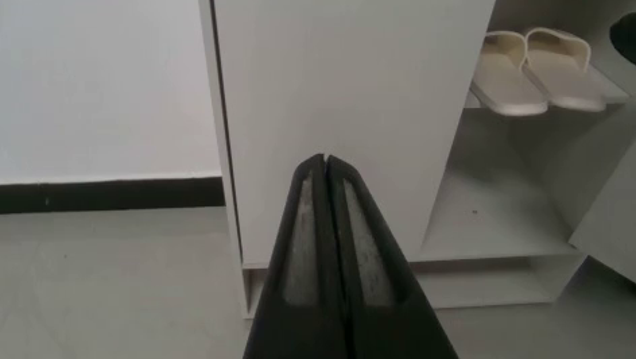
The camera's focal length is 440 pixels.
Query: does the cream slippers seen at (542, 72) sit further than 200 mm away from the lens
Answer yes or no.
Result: Yes
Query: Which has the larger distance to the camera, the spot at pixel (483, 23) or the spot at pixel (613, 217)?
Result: spot at pixel (613, 217)
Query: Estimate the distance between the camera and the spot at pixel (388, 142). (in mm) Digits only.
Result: 461
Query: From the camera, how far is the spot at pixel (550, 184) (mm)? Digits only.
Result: 703
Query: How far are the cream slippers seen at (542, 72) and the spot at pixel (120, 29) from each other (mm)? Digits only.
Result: 558
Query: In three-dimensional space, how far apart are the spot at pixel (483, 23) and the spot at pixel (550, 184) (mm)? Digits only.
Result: 405
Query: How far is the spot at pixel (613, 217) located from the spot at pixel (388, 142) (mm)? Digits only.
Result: 327
